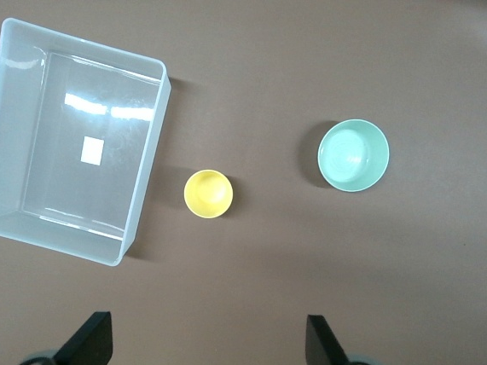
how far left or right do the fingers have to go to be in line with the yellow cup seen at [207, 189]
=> 3 centimeters to the left
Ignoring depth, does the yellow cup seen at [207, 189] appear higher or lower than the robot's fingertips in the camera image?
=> higher
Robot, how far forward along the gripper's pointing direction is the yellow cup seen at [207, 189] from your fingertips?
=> 44 centimeters
